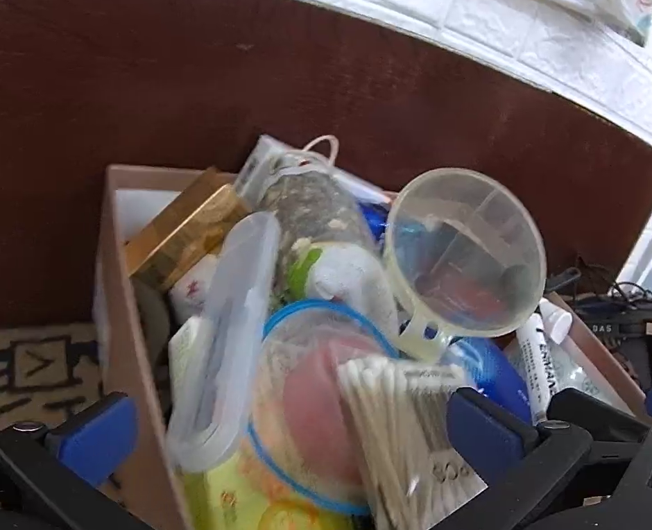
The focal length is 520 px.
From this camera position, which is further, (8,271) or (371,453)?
(8,271)

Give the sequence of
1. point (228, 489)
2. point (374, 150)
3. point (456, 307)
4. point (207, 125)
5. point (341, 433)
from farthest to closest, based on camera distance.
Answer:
point (374, 150)
point (207, 125)
point (456, 307)
point (341, 433)
point (228, 489)

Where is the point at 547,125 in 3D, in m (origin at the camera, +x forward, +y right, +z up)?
(0.459, 0.216, 0.135)

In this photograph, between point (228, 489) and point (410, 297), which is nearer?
point (228, 489)

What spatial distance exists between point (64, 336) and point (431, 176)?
0.27 meters

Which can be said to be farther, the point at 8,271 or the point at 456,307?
the point at 8,271

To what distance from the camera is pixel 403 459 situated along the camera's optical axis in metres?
0.18

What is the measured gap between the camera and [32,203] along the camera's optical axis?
290 millimetres

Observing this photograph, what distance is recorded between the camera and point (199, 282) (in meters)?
0.26

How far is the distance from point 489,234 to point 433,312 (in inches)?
2.89

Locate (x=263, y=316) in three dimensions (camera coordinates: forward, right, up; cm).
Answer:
(20.2, -2.4, -2.0)

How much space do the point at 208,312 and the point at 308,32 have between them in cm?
20.1

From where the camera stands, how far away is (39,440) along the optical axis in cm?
8.8

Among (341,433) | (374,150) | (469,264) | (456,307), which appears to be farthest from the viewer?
(374,150)

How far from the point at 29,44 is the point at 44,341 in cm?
19.7

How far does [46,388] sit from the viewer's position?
0.931 feet

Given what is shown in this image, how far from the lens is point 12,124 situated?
0.26 meters

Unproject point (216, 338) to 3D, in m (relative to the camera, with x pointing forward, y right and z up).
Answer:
(0.196, -0.042, -0.028)

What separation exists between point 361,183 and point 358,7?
12.9 centimetres

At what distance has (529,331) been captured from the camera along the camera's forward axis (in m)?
0.26

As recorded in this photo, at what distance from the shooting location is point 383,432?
18.6 centimetres

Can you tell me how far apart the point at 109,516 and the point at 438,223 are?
24.2 cm

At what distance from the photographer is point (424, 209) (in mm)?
269
